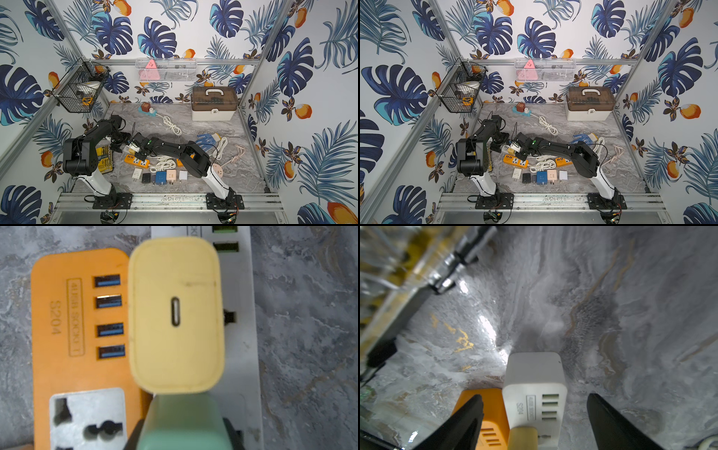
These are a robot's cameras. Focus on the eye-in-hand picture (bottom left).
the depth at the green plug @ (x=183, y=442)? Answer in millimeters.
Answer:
Approximately 69 millimeters.
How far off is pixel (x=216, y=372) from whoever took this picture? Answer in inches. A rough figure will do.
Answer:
It's 3 inches away.
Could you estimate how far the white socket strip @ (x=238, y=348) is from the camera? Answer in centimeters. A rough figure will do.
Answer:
Somewhere near 12 centimeters.
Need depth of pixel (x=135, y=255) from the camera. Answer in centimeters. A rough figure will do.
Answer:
It's about 7 centimeters away.
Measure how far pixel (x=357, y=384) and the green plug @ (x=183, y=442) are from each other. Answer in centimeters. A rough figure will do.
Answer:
12 centimeters or so.
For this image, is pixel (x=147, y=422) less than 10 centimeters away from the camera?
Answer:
yes
